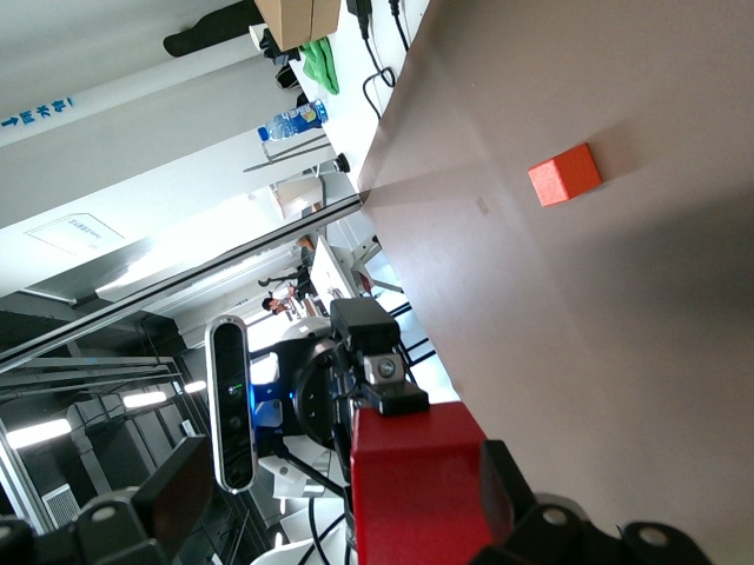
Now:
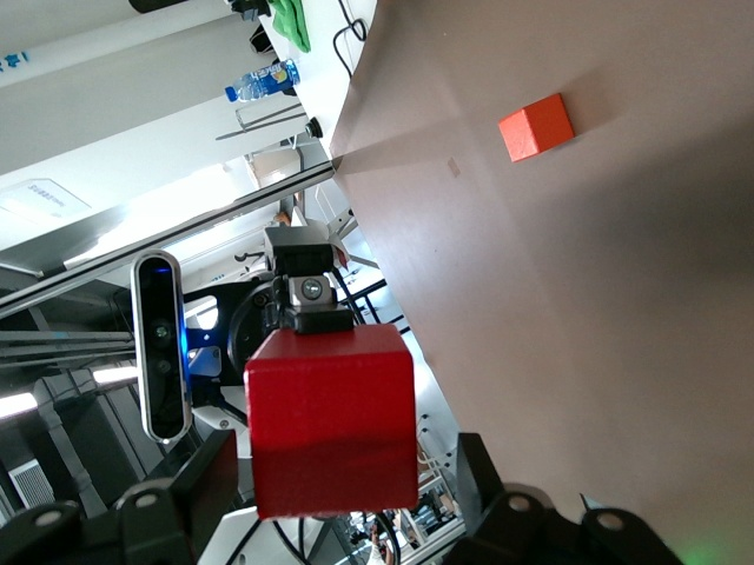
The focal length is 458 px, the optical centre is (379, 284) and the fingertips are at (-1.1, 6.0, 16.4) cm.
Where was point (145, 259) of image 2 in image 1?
[218, 325]
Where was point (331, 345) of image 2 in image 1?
[414, 427]
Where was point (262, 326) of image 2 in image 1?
[326, 387]
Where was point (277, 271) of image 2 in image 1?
[351, 347]
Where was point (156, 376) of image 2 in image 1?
[228, 431]
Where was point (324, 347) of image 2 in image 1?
[408, 430]
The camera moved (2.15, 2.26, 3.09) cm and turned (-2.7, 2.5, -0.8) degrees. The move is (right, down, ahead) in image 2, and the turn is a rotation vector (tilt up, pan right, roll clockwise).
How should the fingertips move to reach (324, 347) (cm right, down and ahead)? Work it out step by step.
Same point in image 1: (408, 430)
Lens distortion: small
Corrected for the turn = (408, 430) rotated by (2.7, -2.5, 0.8) degrees = (386, 407)
Parallax in x = 386 - 324 = 62 px
Pixels from centre = 386 - 379 = 7 px
Depth = (focal length · move right - pixels from centre · move ahead) / parallax = (458 · 2.15 - 7 · 3.09) / 62 = (984.7 - 21.63) / 62 = 963.07 / 62 = 15.5 cm
Right of the camera = (x - centre x) · depth / focal length = (324 - 379) · 15.5 / 458 = -1.9 cm
Down from the camera = (y - centre y) · depth / focal length = (347 - 284) · 15.5 / 458 = 2.1 cm
Offset = (right, down, depth) - fingertips = (-1.9, 2.1, 15.5) - (-1.1, 6.0, 16.4) = (-0.8, -3.9, -0.9) cm
Is that point where the fingertips would close? no
